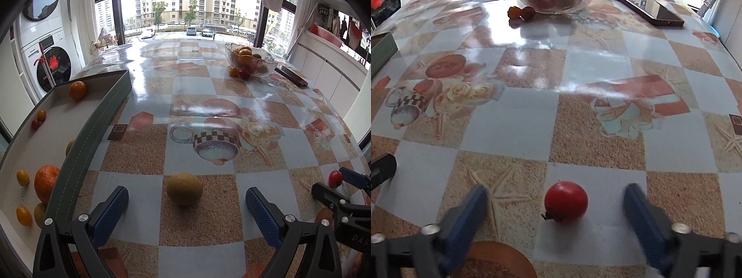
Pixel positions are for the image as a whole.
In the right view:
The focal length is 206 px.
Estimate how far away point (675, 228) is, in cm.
6.9
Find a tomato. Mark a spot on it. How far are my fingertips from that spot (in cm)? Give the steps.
Where the fingertips would meet: pixel (556, 190), depth ≈ 12.9 cm
Tomato: pixel (566, 201), depth ≈ 9.8 cm
Ahead = object depth − fingertip depth = 9.8 − 12.9 = -3.1 cm
Right of the fingertips ≈ 0.5 cm
Down from the fingertips ≈ -0.3 cm
Straight-line distance = √(ahead² + right² + down²) = √((-3.1)² + 0.5² + (-0.3)²) = 3.2 cm
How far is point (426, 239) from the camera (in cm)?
6.2
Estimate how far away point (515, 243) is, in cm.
10.3
